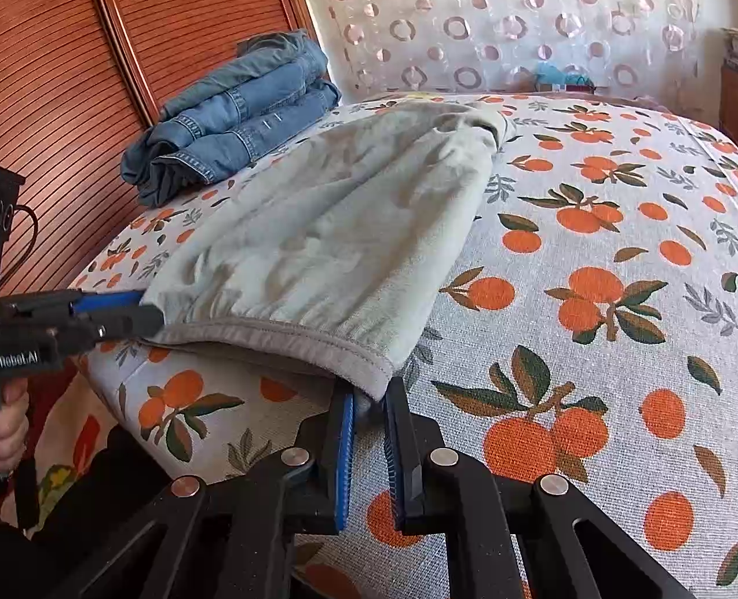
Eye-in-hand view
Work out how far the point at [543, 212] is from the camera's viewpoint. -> 17.6 cm
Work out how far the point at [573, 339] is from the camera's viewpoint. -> 11.9 cm
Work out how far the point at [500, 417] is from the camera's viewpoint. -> 10.7 cm
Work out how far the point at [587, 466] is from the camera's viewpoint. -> 8.6 cm
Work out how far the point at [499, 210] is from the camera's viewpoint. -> 18.7 cm
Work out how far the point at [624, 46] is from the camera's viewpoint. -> 115.4 cm
